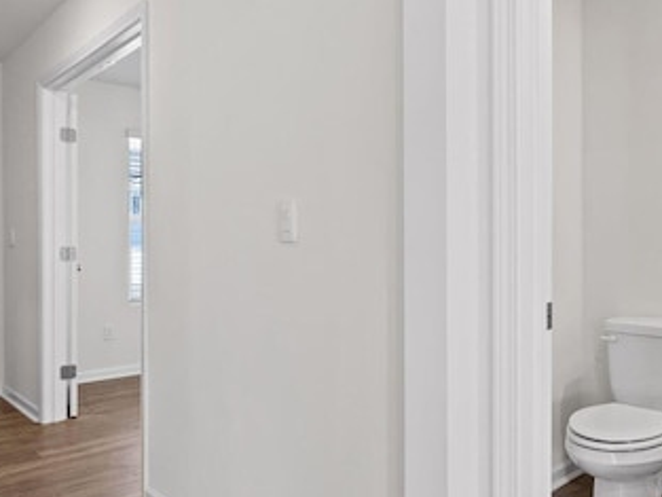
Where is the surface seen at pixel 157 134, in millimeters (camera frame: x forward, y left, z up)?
(2518, 644, 434)

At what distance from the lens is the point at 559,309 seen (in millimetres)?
2540

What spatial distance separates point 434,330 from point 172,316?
4.58ft

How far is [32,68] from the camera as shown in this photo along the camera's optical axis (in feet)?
13.2

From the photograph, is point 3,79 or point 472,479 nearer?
point 472,479

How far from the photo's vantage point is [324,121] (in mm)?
1641

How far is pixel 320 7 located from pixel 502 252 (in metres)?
0.87

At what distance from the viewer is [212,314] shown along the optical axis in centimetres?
214

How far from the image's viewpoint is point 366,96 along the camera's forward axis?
1508 mm

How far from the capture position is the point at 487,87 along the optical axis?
121 cm

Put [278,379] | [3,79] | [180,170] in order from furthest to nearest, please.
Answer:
[3,79] → [180,170] → [278,379]

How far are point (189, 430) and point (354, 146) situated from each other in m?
1.27

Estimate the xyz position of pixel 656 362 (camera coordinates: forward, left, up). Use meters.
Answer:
(2.32, -1.28, -0.45)

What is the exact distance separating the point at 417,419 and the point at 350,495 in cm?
38

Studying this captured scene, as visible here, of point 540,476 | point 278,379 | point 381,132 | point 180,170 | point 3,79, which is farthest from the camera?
point 3,79

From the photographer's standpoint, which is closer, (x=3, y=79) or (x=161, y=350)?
(x=161, y=350)

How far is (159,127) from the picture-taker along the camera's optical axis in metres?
2.51

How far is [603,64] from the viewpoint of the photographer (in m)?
2.64

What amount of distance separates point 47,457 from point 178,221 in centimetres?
164

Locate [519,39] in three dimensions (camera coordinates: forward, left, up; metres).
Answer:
(1.18, -0.37, 0.40)

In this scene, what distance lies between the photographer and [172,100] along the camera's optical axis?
2.42 m

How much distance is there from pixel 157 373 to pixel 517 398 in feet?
5.47

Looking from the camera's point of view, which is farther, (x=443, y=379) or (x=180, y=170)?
(x=180, y=170)
